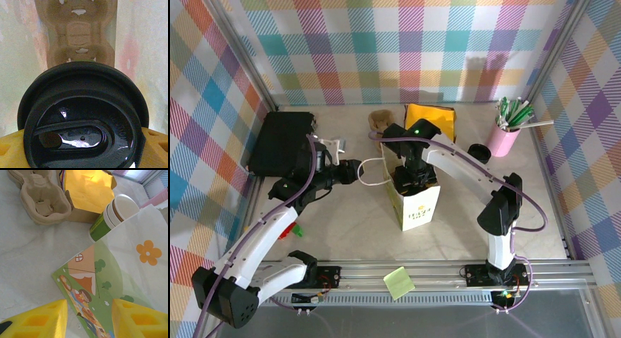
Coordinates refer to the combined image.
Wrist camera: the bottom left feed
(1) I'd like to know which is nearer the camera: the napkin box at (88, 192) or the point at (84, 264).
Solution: Looking at the napkin box at (88, 192) and the point at (84, 264), what sits nearer the lens is the point at (84, 264).
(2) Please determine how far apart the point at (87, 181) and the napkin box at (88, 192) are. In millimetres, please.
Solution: Measured in 3D, the distance from the point at (87, 181) to the napkin box at (88, 192) is 44 millimetres.
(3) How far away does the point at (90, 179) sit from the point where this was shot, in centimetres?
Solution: From the viewpoint of this photo, the point at (90, 179) is 46.2 centimetres away.
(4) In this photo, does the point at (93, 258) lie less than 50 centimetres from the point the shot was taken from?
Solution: yep
